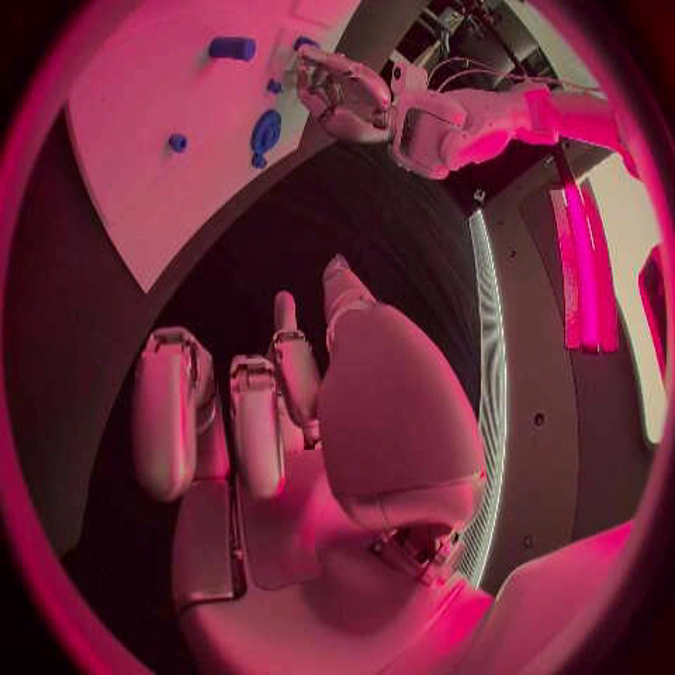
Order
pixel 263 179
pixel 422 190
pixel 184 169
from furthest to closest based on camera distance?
1. pixel 422 190
2. pixel 263 179
3. pixel 184 169

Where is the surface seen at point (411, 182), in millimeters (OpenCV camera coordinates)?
(683, -1077, 1353)

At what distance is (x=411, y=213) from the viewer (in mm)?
1193

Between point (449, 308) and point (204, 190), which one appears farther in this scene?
point (449, 308)

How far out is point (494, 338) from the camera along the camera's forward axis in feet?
4.387

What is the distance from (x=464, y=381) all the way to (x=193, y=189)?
1490mm

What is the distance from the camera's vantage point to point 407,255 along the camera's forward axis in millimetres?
1030

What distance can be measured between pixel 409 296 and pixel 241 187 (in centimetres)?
89.7

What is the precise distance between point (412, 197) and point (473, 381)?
1237 millimetres

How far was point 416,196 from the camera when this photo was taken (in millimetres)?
1327

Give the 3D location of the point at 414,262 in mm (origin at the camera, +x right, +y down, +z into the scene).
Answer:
(493, -362, 1051)

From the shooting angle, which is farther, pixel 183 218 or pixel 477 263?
pixel 477 263

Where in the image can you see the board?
[155, 86]

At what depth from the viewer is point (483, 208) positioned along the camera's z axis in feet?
6.352

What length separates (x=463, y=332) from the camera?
1.215 m

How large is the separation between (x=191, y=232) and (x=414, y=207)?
4.841 ft

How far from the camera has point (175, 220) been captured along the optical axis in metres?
0.167

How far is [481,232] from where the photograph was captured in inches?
72.14
